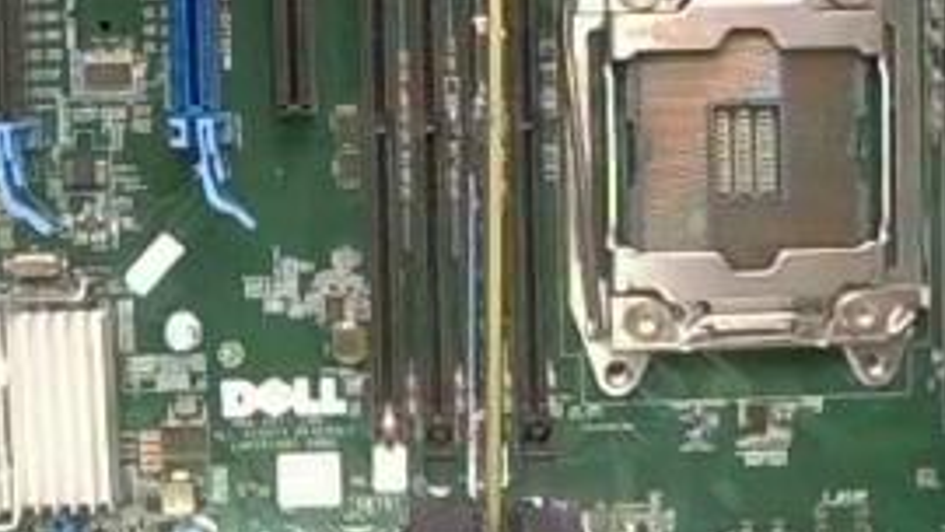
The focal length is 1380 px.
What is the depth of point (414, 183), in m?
0.293
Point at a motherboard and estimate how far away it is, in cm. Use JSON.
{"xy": [446, 61], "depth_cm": 29.2}
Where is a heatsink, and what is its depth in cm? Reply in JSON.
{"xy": [1, 393], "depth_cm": 28.9}
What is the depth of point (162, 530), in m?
0.296
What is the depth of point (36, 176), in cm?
29.3
